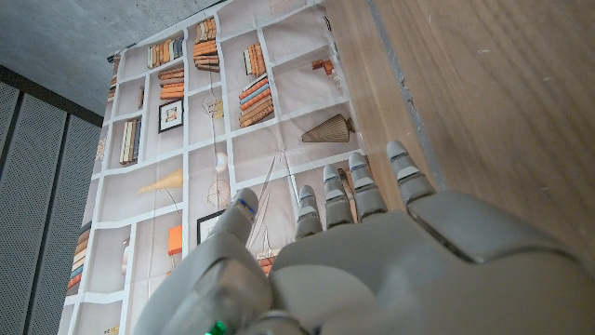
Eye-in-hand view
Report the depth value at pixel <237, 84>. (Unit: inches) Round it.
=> approx. 26in
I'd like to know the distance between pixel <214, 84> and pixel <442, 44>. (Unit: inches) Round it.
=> approx. 26in
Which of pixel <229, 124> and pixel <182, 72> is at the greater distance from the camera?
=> pixel <182, 72>
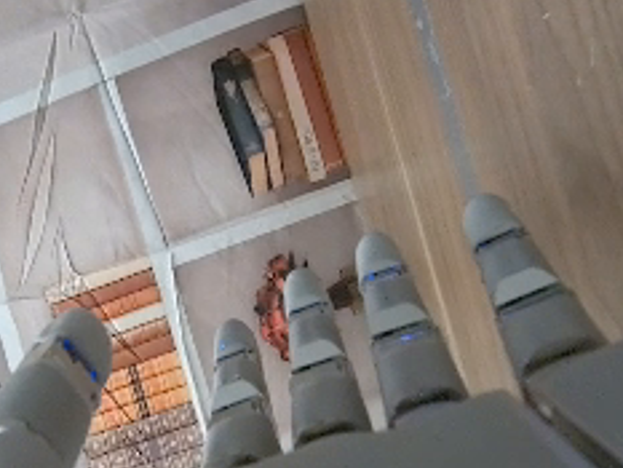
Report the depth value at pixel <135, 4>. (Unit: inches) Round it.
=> approx. 22in
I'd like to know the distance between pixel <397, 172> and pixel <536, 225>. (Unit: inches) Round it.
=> approx. 7in
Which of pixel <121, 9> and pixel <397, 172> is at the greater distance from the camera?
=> pixel <121, 9>
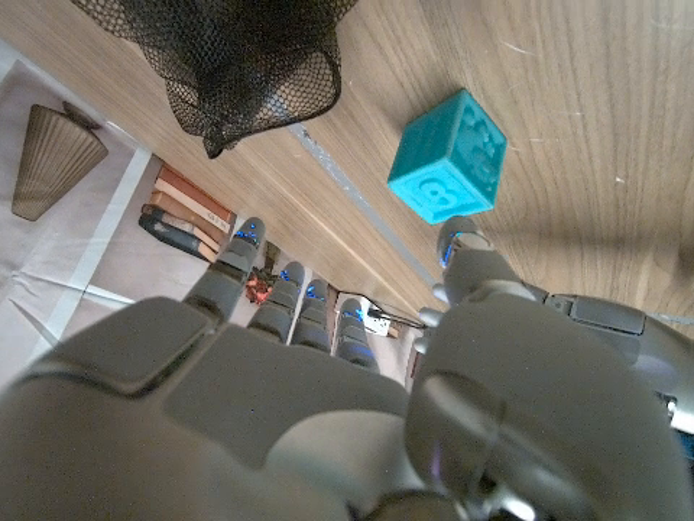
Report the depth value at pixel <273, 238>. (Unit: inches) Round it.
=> approx. 23in
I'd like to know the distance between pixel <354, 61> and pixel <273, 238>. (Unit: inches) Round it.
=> approx. 16in
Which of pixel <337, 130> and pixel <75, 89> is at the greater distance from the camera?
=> pixel <75, 89>
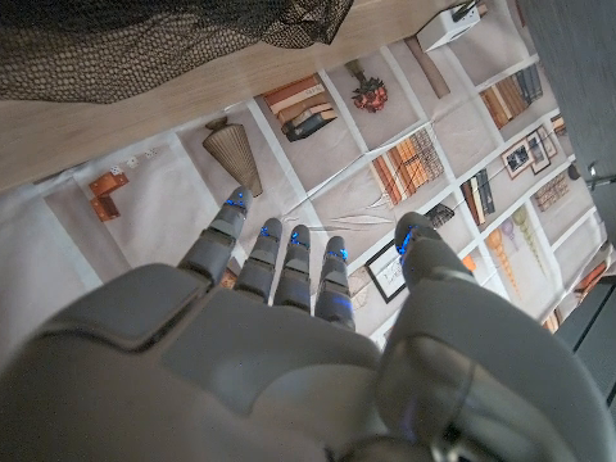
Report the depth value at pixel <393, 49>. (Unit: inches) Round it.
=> approx. 26in
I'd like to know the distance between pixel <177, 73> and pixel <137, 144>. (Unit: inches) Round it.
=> approx. 10in
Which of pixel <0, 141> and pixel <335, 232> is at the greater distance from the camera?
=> pixel <335, 232>
